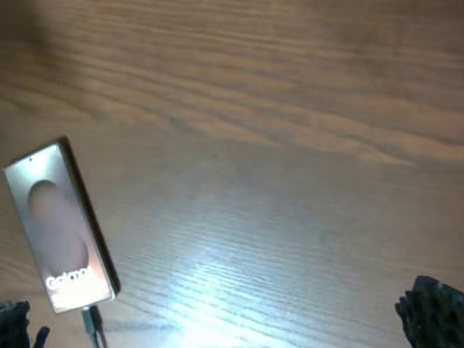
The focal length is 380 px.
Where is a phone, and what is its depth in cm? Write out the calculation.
Pixel: (43, 175)
Edge pixels: (35, 150), (88, 306)
Size in pixels = √((88 − 35)² + (306 − 150)²) = 165 px
Real size ≈ 16.3 cm
Distance from the camera = focal length × real size / size in pixels = 380 × 16.3 / 165 = 37.5 cm
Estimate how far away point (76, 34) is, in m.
0.37
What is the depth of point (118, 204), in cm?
36.6
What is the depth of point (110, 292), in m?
0.36
